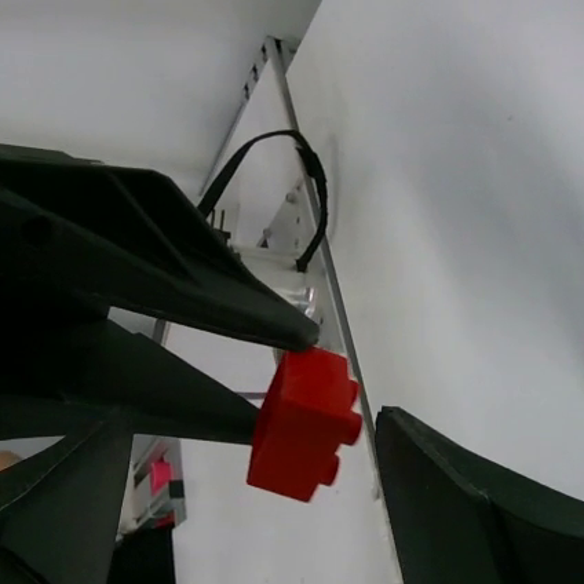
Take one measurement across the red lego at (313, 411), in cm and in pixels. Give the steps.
Real span ~ 4.4 cm
Endpoints: (285, 497), (333, 353)
Span in the image = sqrt((333 - 285)**2 + (497 - 353)**2) = 152 px
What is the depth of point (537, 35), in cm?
31.5
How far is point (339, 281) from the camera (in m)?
0.502
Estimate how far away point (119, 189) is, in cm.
16.6
